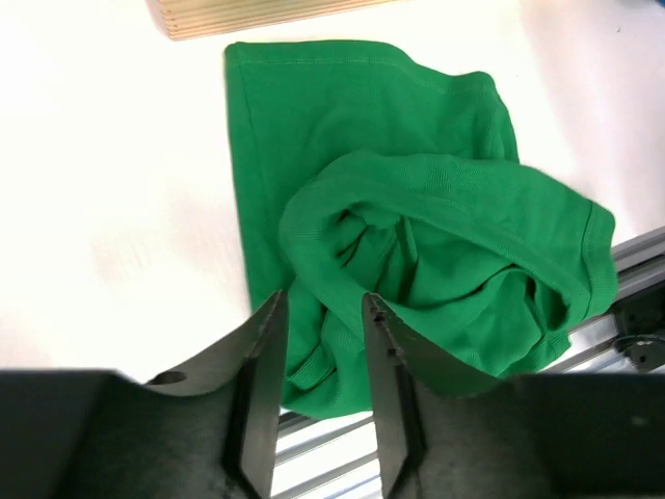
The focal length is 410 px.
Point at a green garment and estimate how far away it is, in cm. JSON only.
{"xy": [379, 176], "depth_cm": 27.0}
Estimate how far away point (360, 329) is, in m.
0.264
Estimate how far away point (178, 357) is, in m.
0.281
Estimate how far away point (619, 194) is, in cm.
36.8
